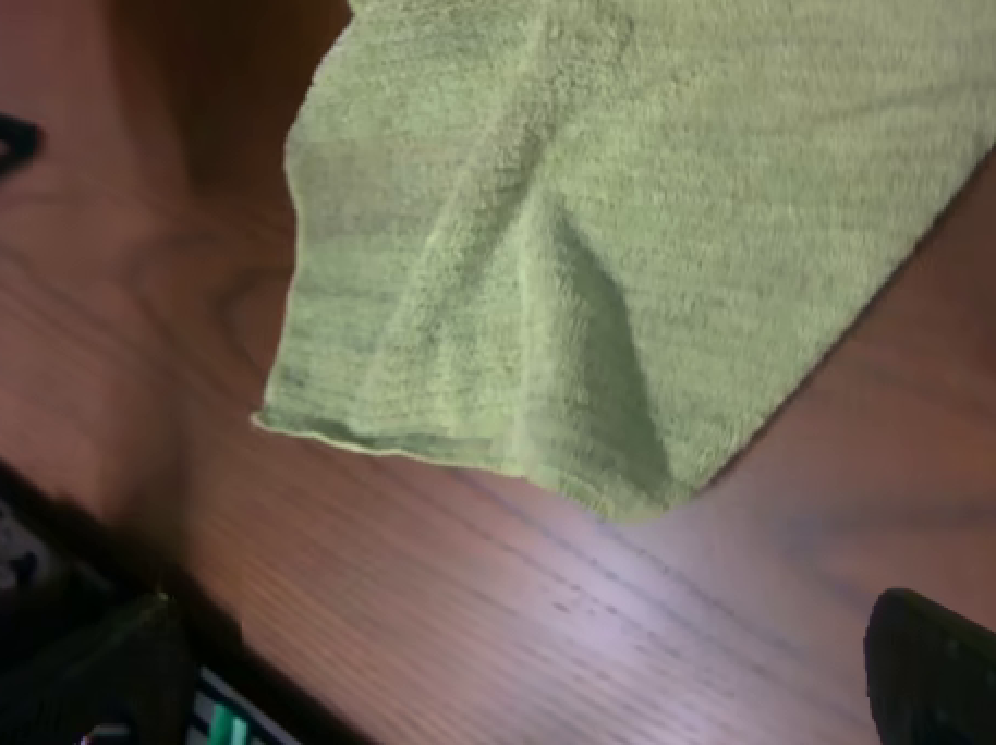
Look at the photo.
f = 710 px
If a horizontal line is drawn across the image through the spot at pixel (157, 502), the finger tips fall below it.
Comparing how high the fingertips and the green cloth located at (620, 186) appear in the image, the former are lower.
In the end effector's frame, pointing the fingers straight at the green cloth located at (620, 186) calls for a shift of 4 cm to the right and 3 cm up.
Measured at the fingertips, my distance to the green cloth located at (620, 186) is 20 cm.
